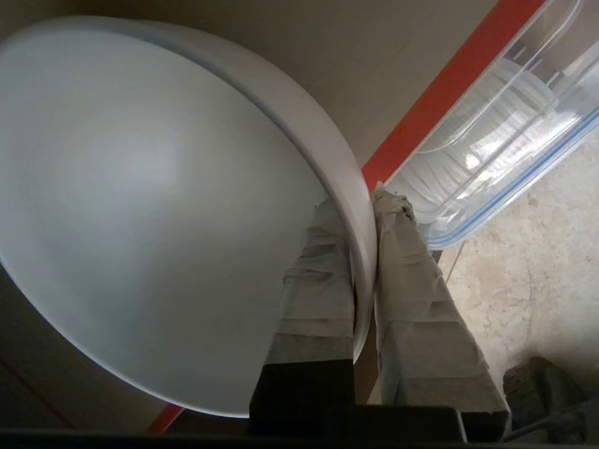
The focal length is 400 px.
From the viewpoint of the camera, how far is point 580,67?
25.6 centimetres

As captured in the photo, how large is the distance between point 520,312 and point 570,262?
121 mm

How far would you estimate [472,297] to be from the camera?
68.2 centimetres

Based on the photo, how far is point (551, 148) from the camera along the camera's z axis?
27.4 centimetres

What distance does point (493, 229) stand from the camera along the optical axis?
62.4 centimetres

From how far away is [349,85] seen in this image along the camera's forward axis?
131 millimetres

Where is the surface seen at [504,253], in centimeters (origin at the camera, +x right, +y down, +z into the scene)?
(33.2, 4.7, 62.5)

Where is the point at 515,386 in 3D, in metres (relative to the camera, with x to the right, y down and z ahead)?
(0.364, 0.274, 0.645)

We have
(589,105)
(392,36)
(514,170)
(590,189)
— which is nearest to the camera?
(392,36)

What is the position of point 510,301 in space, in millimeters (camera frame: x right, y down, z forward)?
(356, 130, 648)

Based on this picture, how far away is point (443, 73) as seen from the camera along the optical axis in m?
0.117

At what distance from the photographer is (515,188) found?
0.969 feet

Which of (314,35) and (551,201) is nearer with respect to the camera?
(314,35)

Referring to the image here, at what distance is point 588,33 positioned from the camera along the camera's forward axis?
0.252m

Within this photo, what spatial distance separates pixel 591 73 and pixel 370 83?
0.217 metres

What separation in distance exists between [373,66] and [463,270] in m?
0.619

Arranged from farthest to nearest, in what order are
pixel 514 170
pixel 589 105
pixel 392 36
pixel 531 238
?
pixel 531 238 → pixel 514 170 → pixel 589 105 → pixel 392 36

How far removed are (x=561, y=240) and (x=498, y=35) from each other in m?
0.583

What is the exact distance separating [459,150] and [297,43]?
220 millimetres

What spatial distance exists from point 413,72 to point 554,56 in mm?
219

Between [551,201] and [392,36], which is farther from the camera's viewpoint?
[551,201]

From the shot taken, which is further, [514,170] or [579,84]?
[514,170]

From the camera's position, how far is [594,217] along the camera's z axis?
1.773ft
